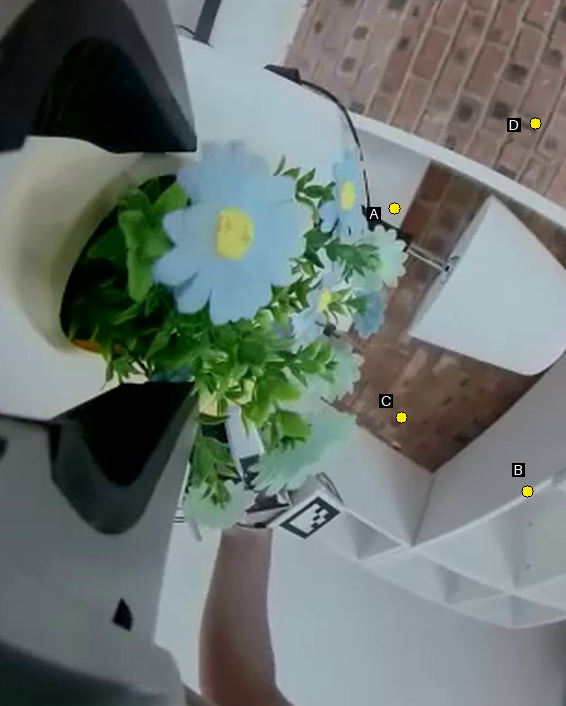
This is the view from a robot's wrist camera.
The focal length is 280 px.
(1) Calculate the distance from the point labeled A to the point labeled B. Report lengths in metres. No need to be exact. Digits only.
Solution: 0.56
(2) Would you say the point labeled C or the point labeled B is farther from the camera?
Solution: point labeled C
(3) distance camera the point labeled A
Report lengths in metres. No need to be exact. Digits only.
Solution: 0.45
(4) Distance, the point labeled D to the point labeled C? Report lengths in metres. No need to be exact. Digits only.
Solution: 0.82
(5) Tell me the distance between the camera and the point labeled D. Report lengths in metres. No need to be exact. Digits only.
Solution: 0.26
